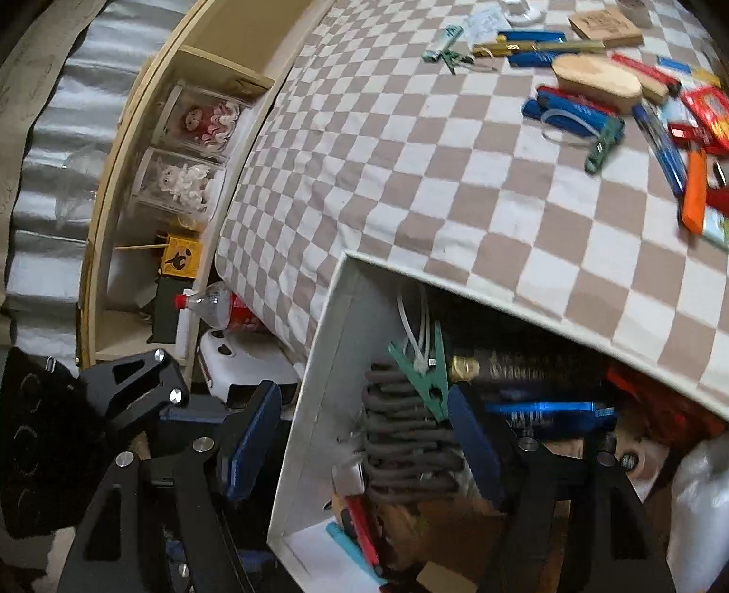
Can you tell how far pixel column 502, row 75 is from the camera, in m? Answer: 0.218 metres, roughly.
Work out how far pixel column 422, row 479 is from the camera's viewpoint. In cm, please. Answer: Estimated at 14.3 centimetres.
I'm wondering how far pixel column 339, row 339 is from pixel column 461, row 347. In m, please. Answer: It comes to 0.067 metres.
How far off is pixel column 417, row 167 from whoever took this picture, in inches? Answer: I'd say 10.5 inches.
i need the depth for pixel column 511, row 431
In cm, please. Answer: It's 7.7 centimetres away.
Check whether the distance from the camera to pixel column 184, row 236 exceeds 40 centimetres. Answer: Yes
